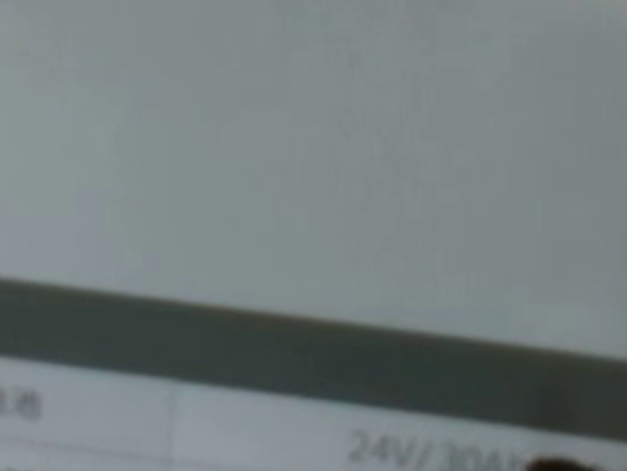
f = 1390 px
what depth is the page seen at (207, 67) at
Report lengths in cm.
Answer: It's roughly 12.5 centimetres from the lens.
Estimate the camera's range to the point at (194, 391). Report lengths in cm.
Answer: About 13.2 centimetres.
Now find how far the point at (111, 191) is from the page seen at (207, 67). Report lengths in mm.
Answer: 15 millimetres
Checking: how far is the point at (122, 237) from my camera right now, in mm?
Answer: I'd estimate 129 millimetres.
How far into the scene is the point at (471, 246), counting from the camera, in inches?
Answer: 4.9 inches or so.
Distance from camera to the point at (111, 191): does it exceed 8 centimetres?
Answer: Yes
